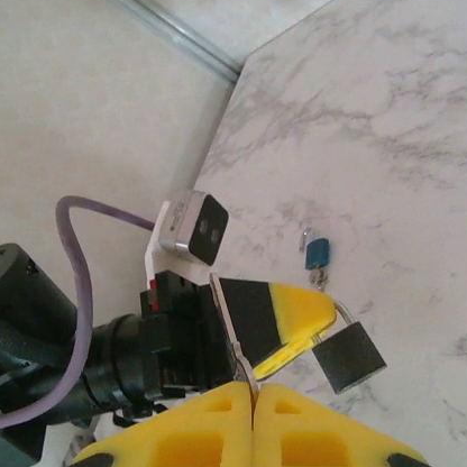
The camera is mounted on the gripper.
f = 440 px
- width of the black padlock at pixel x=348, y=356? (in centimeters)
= 3.1
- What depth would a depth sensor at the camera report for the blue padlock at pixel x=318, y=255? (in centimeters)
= 40.1
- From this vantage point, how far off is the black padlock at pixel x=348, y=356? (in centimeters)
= 23.9
